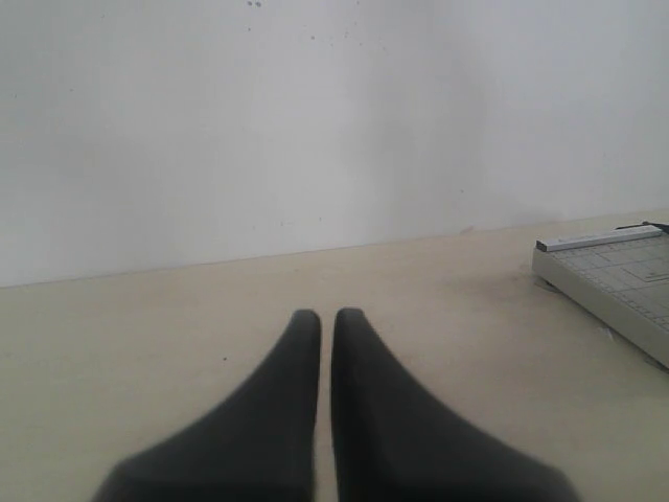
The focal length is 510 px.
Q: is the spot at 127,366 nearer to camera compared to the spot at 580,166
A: yes
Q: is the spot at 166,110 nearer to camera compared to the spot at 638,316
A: no
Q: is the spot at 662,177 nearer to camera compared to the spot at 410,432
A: no
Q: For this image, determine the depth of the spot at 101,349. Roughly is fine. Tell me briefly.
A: About 521 mm from the camera.
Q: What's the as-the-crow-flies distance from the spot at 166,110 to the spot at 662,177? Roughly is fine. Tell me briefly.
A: Around 732 mm.
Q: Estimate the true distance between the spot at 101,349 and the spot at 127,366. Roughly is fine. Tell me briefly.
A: About 47 mm apart.
